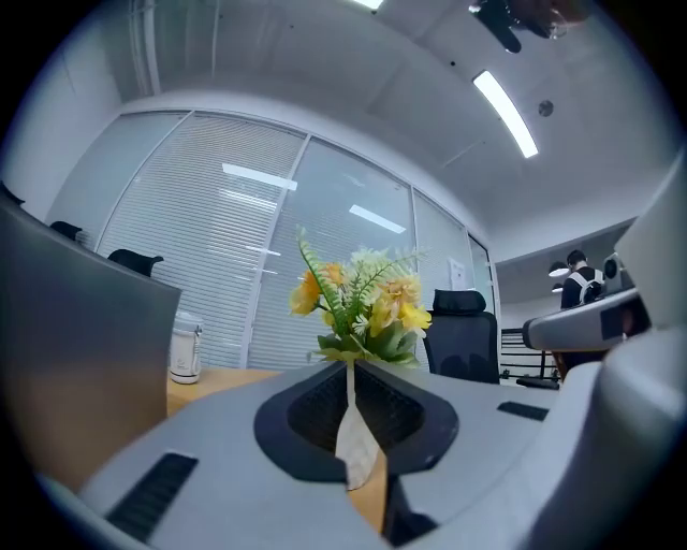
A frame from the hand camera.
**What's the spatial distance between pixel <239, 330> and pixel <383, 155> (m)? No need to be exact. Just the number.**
1.86

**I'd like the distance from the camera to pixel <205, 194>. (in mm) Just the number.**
673

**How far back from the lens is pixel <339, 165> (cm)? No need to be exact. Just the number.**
112

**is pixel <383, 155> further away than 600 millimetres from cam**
Yep.

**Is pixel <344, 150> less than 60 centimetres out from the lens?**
Nope.

